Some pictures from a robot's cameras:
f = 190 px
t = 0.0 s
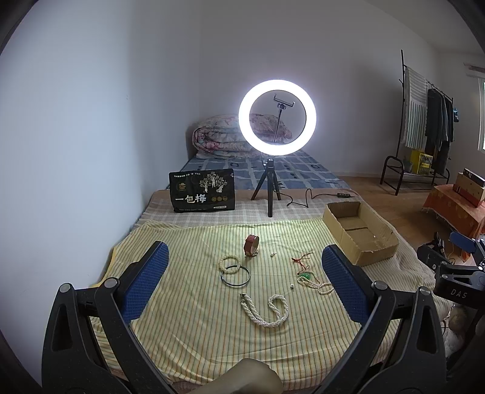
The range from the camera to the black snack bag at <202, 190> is 66 cm.
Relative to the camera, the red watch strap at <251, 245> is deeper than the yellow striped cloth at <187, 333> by 19 cm.
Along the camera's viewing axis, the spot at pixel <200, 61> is 146 cm out.
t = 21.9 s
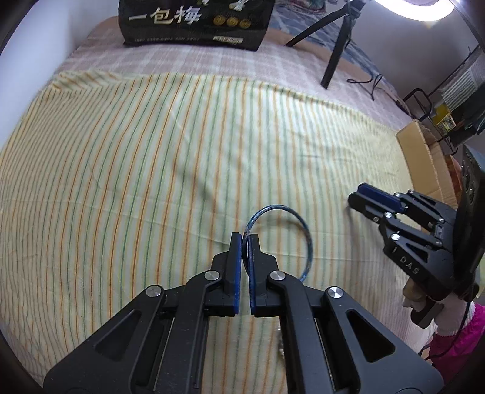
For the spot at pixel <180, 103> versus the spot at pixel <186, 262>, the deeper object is the spot at pixel <180, 103>.
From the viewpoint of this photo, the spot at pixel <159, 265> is 12 cm away.
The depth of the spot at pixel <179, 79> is 17 cm.
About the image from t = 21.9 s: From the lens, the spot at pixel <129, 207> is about 12 cm away.
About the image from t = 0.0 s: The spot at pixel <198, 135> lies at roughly 128 cm from the camera.
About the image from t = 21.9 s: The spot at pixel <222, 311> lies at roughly 6 cm from the camera.
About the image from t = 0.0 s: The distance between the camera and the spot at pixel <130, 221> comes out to 56 cm.
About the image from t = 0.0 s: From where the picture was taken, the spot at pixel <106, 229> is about 42 cm away.
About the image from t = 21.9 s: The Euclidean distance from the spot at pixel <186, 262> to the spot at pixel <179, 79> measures 19 cm.
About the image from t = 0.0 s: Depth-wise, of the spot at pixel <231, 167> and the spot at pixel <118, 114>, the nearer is the spot at pixel <118, 114>.
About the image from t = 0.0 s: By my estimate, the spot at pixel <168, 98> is 88 cm from the camera.
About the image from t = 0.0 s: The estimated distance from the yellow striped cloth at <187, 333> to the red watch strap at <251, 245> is 26 cm.
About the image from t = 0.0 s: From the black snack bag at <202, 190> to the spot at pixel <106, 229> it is 36 cm.
